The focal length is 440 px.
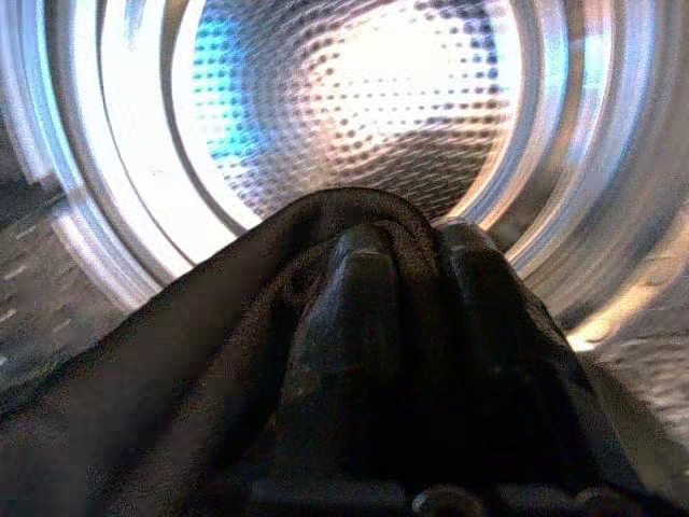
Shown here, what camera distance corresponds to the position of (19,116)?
1.378ft

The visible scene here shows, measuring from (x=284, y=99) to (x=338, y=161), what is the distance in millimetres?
83

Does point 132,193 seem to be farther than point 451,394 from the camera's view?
Yes

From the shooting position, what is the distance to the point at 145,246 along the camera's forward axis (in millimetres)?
465

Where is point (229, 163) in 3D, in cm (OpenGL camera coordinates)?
(-12.3, 9.7, -47.0)

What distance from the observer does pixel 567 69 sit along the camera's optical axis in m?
0.38

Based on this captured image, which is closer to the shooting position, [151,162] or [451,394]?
[451,394]

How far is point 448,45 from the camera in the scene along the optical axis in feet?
1.31

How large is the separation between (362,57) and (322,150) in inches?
3.80

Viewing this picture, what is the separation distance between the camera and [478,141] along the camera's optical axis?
420mm

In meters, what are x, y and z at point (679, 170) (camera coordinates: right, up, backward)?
(0.267, 0.065, -0.344)

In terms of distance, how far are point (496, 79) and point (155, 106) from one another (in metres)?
0.34

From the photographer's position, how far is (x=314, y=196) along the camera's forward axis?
0.342ft

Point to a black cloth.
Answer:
[194, 355]

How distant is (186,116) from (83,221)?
0.15 metres

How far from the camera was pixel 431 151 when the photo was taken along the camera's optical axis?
428mm

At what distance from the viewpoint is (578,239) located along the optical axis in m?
0.39

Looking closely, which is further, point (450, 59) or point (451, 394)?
point (450, 59)
